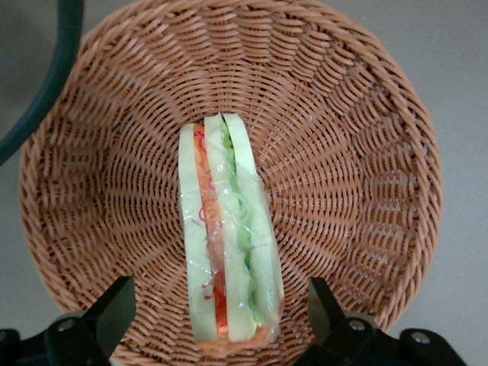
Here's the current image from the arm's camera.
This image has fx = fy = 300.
Prompt: Compute the distance along the gripper's forward axis from the finger tips to the basket at (351, 152). Answer in centimetres.
Response: 8.3

Prompt: Euclidean distance, fingertips → the sandwich at (224, 243), in centimetres?
Response: 2.3

Prompt: Please give the horizontal and the vertical move that line up the jaws with the basket at (351, 152). Answer in centimetres.
Response: right 9.6, then up 6.7

